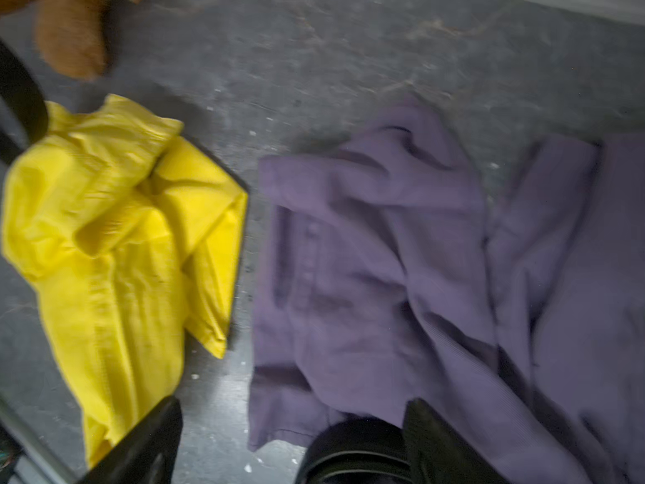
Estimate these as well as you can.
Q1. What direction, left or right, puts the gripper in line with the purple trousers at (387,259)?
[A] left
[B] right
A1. B

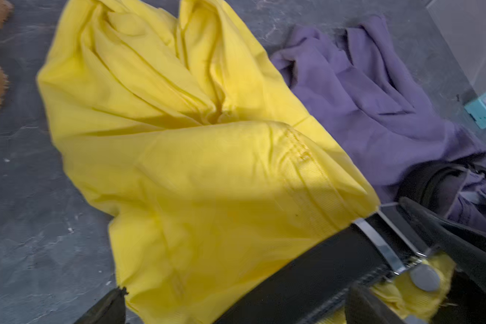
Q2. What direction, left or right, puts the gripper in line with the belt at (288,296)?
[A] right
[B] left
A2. A

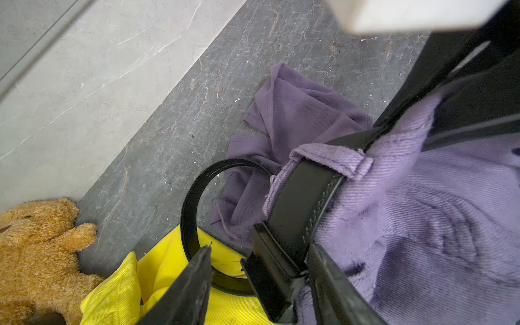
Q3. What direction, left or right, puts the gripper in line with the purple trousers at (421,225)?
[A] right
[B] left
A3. A

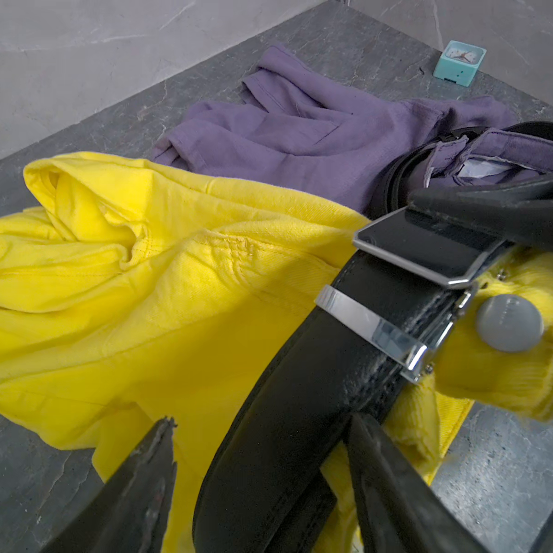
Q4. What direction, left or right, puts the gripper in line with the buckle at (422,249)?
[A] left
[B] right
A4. B

